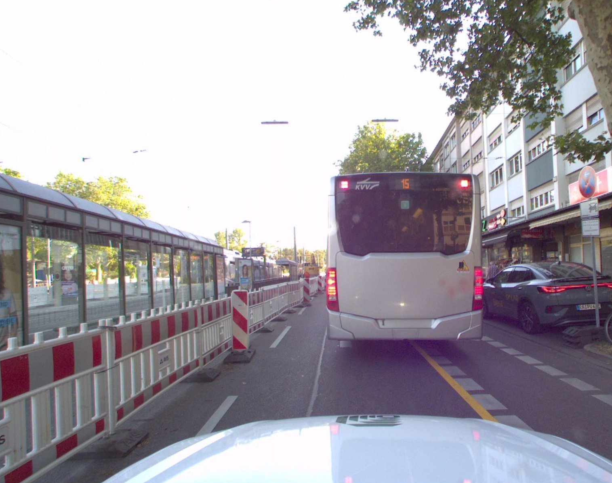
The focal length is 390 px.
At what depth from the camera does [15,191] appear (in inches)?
257

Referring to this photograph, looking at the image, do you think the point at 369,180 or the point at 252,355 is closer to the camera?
the point at 369,180

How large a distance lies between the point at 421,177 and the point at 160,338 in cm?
431

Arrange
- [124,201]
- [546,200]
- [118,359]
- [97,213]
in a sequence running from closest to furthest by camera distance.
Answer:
[118,359] < [97,213] < [546,200] < [124,201]

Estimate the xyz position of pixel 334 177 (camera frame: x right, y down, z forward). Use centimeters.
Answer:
(50, -102, 638)

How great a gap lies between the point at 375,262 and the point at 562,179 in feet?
53.8

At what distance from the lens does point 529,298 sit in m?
8.00

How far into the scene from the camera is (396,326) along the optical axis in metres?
5.98

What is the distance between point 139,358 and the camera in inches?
166

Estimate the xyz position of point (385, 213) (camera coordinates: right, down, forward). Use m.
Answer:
(1.29, -0.44, 6.12)

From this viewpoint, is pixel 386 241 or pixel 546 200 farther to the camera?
pixel 546 200

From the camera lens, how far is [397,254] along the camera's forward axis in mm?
6025

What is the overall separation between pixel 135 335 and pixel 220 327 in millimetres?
2750

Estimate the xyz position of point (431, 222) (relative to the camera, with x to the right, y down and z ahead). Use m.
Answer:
(2.00, -0.29, 5.96)

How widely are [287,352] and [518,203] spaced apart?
71.5 feet

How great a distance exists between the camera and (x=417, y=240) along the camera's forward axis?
19.7 ft

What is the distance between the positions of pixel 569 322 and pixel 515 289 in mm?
1517

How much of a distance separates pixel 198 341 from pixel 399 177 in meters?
3.91

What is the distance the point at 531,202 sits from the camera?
21.0 m

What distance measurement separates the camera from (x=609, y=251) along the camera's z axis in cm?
1470

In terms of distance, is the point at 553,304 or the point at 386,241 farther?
the point at 553,304

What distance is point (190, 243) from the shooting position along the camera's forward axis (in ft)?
44.1

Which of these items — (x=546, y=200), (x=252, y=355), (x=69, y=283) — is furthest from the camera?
(x=546, y=200)
